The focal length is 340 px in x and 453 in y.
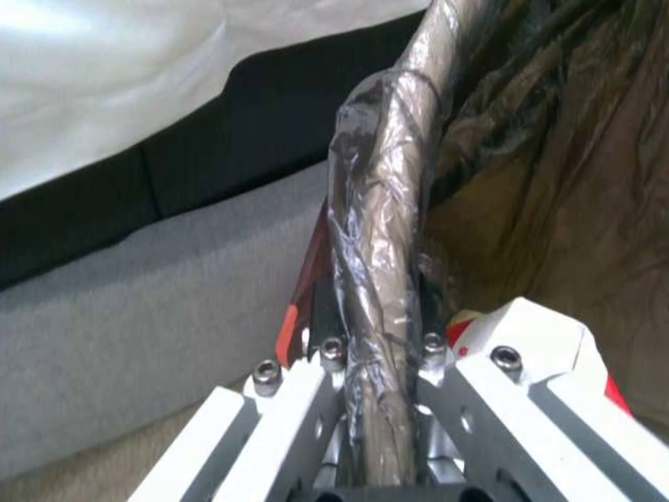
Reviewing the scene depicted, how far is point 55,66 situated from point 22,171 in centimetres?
5.0

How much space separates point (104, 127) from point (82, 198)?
99mm

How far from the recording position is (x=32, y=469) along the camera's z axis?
0.346m

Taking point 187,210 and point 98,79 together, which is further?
point 187,210

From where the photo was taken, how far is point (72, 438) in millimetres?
348

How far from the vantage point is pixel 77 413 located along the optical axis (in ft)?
1.087

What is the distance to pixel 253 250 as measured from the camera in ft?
1.071

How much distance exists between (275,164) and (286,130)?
29 millimetres

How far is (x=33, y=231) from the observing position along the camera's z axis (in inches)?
9.69

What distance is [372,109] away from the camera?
138 millimetres

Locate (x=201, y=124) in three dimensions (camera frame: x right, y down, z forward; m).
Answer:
(-0.108, -0.080, 0.279)

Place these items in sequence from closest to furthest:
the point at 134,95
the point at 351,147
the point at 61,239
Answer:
the point at 351,147, the point at 134,95, the point at 61,239

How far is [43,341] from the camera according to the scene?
0.903 feet

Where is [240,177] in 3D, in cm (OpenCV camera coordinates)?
(-8.8, -5.5, 32.5)

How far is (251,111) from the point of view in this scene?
29.2 cm

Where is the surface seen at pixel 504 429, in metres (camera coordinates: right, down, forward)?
(0.036, 0.028, 0.072)

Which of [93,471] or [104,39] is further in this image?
[93,471]

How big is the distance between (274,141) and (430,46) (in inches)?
8.45

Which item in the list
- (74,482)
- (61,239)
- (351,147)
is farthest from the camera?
(74,482)

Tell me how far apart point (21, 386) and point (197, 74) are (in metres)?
0.263

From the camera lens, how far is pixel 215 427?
0.273 ft

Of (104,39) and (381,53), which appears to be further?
(381,53)
